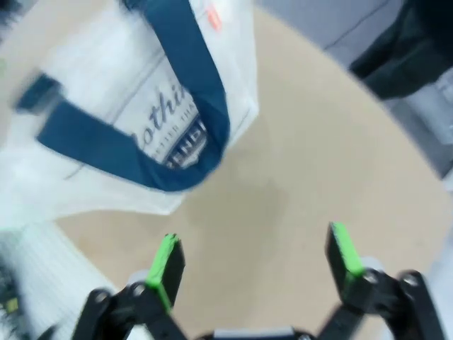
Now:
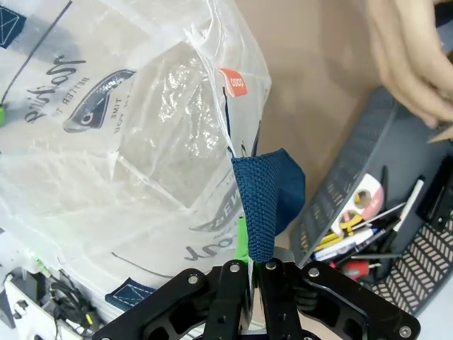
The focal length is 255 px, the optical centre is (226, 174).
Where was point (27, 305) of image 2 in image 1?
out of view
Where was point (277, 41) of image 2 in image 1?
[276, 99]
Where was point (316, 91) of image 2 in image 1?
[294, 147]
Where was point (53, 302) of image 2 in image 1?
out of view
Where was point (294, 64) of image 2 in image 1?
[283, 122]
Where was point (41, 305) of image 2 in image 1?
out of view
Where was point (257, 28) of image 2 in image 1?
[263, 84]
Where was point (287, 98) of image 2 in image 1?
[270, 147]
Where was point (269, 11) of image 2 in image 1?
[277, 74]
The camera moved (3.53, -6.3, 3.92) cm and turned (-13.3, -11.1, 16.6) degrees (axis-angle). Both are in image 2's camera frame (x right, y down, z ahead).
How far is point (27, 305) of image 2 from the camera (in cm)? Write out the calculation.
In image 1: out of view, so can't triangulate
Depth ~ 71.3 cm
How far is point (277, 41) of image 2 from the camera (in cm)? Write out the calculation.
In image 1: (276, 99)
Lens distortion: too large to triangulate
Depth ~ 32.4 cm
